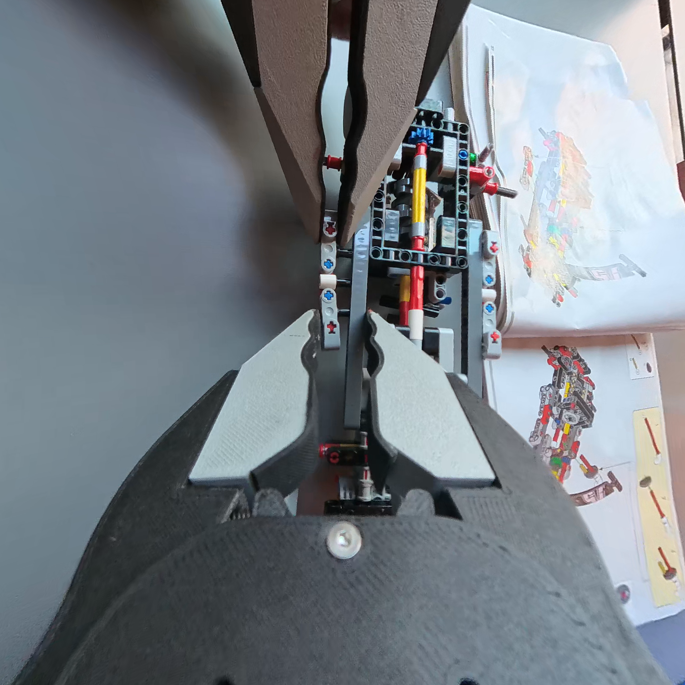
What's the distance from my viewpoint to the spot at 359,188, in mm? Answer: Judging by eye, the spot at 359,188 is 128 millimeters from the camera.
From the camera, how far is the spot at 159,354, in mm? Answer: The distance from the camera to the spot at 159,354 is 164 millimeters.
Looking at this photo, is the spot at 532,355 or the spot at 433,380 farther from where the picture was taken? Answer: Between the spot at 532,355 and the spot at 433,380, the one lying at greater depth is the spot at 532,355.
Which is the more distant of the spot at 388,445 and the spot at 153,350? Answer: Depth comparison of the spot at 388,445 and the spot at 153,350: the farther is the spot at 153,350.
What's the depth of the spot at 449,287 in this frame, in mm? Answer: From where the picture was taken, the spot at 449,287 is about 216 millimeters away.
